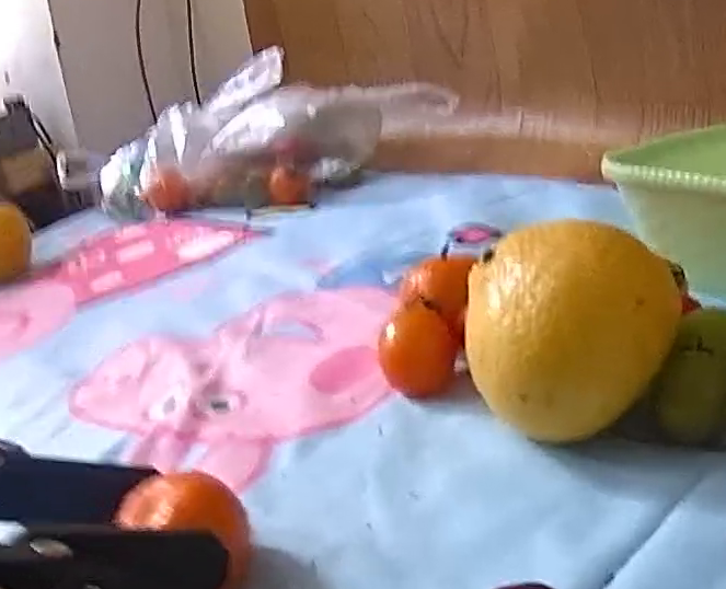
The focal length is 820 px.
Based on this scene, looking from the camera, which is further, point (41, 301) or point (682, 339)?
point (41, 301)

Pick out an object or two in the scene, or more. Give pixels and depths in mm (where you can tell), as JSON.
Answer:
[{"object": "orange", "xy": [193, 515]}, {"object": "big yellow fruit", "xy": [571, 328], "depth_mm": 204}]

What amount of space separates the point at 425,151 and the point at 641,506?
0.470 metres

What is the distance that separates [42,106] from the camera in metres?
0.913

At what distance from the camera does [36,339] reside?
434 millimetres

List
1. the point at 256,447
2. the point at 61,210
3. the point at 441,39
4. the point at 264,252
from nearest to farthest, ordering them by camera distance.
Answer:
the point at 256,447 → the point at 264,252 → the point at 441,39 → the point at 61,210

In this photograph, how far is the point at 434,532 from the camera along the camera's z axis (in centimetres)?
20.6

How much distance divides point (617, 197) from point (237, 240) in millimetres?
238

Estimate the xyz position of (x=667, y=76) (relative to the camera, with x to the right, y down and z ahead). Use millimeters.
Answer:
(192, -150, 500)

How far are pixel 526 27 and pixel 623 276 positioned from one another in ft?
1.357

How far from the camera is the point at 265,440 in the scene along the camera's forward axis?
272mm

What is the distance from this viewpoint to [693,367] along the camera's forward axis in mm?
212

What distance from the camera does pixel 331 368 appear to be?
1.027 ft

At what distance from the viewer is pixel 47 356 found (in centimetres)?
40.3

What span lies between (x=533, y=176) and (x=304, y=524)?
1.233 ft

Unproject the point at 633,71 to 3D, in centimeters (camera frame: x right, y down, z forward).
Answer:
(17.4, -15.5, 51.7)

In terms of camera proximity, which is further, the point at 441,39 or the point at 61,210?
the point at 61,210

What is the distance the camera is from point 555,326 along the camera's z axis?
8.08 inches
